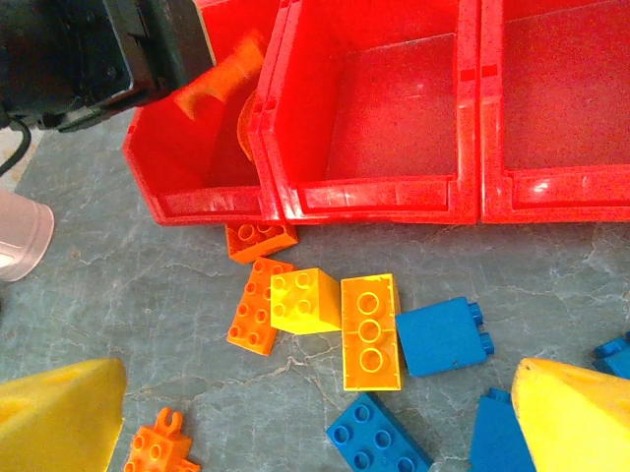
- Which horizontal direction does the blue brick at (440,336) take toward the yellow brick at (305,295) in this image, right or left?
- left
- Versus the blue brick at (440,336), is the orange brick at (252,333) further right or further left in the image?
- left
- do the fingertips undershoot the blue brick at (440,336) when the gripper goes 0.046 m forward?
- yes
- Picture the gripper moving 0.06 m forward the way it points: would its fingertips end up past the orange brick at (252,333)?
- no
